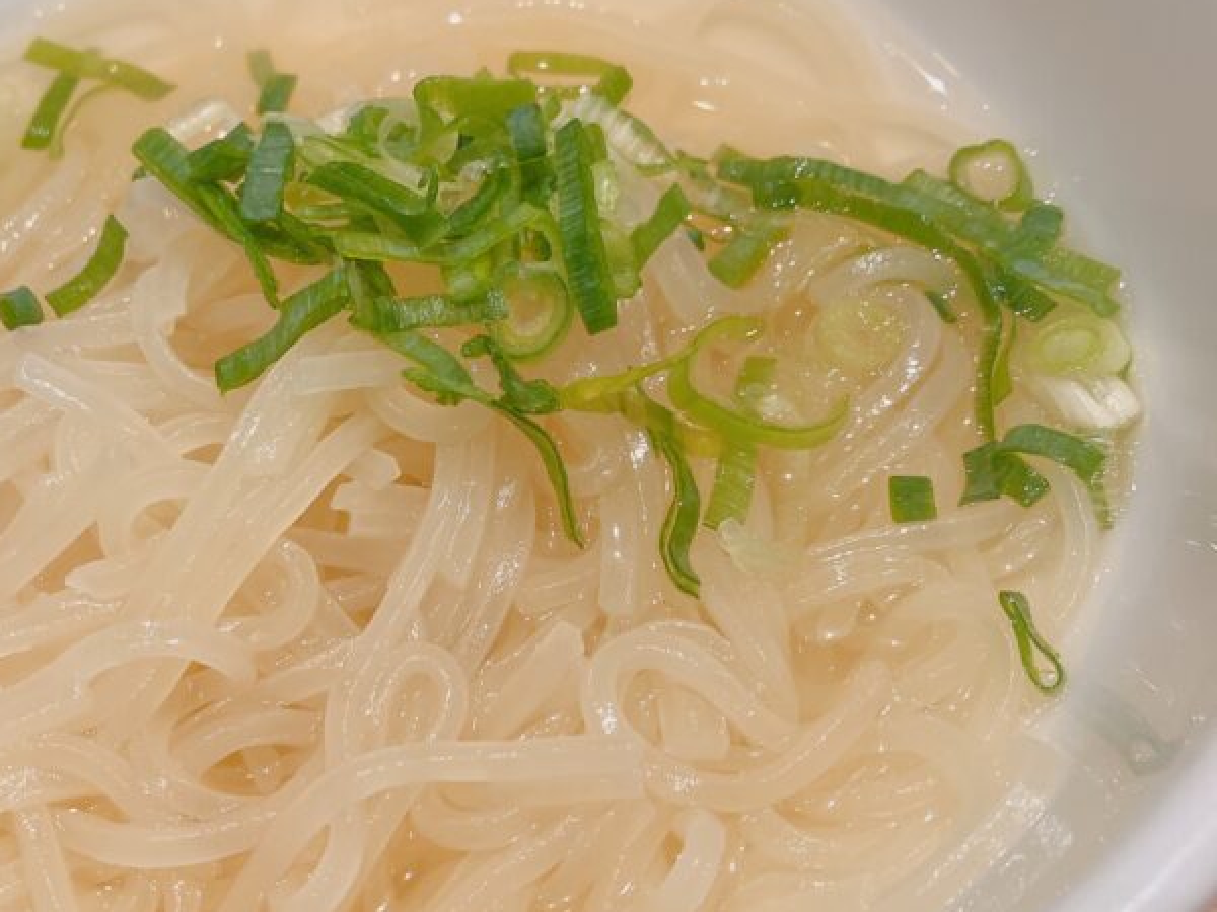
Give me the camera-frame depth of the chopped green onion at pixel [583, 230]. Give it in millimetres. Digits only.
224
